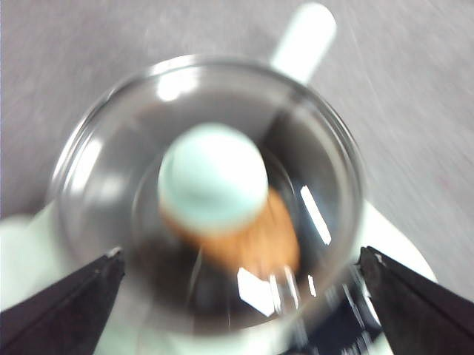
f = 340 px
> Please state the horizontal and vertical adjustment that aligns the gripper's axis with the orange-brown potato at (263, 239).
right: 1.0 cm, down: 2.1 cm
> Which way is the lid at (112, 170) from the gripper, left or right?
left
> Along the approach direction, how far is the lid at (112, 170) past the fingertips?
approx. 7.7 cm
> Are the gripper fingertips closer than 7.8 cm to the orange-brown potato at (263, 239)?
yes
